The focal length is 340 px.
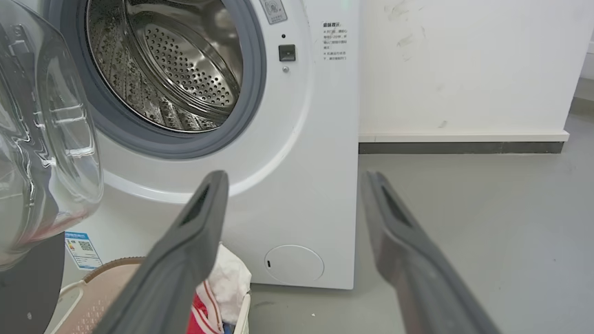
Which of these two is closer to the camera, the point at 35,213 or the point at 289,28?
the point at 35,213

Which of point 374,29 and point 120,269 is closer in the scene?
point 120,269

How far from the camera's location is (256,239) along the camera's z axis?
626mm

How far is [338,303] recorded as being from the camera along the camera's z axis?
0.680m

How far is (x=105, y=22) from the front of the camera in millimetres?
746

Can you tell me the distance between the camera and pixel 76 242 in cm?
69.9

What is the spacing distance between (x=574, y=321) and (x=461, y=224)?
0.293 metres

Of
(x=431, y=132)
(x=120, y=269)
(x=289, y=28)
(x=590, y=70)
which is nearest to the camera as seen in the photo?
(x=289, y=28)

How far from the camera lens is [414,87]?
40.72 inches

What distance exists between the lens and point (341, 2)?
40.3cm

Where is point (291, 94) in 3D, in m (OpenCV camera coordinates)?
(-0.009, -0.106, 0.489)

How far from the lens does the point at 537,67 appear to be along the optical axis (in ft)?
3.148

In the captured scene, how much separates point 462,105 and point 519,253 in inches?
18.72

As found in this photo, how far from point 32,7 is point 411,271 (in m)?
0.627

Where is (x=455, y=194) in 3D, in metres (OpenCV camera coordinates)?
(0.435, 0.075, 0.947)

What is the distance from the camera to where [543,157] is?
107.2 cm

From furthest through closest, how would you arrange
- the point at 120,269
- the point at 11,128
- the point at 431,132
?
the point at 431,132 > the point at 120,269 > the point at 11,128

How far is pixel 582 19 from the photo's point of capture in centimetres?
88.2

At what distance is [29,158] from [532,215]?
1004 millimetres

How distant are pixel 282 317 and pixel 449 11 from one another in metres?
0.875

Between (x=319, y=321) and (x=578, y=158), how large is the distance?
98.1cm

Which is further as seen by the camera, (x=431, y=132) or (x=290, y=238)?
(x=431, y=132)

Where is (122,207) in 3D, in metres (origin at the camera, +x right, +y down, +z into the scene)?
(-0.326, 0.075, 0.626)
